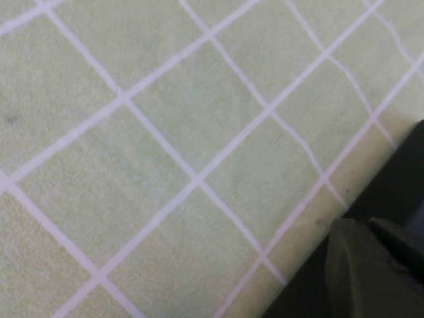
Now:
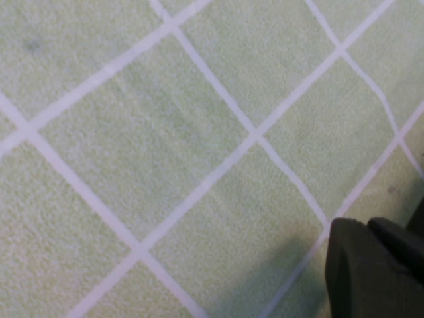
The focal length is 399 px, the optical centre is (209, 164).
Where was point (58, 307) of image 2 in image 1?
out of view
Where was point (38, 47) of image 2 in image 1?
[19, 120]
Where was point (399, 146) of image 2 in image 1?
[324, 185]
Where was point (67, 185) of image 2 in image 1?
[39, 225]
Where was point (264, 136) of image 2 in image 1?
[204, 180]
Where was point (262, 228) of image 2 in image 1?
[203, 256]
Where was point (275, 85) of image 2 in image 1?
[213, 140]
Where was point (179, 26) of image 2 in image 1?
[131, 99]
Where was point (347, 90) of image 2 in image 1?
[275, 141]
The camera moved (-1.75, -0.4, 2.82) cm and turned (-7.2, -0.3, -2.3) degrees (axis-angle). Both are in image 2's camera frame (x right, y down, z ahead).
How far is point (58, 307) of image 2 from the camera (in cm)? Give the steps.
Match in image 1: out of view, so can't triangulate
Depth ≈ 9.2 cm
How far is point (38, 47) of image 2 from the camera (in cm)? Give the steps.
Match in image 1: (19, 120)
Lens distortion: small
Without the rotation = (19, 120) rotated by (7.2, 0.3, 2.3) degrees = (20, 61)
Disparity in x = 20 - 38 = -18 px
Pixels from centre = 20 - 209 = -189 px
Depth = (focal length × move right - pixels from centre × move ahead) / disparity = (399 × (-1.75) - (-189) × 2.82) / (-18) = (-698.25 - (-532.98)) / (-18) = -165.27 / (-18) = 9.2 cm
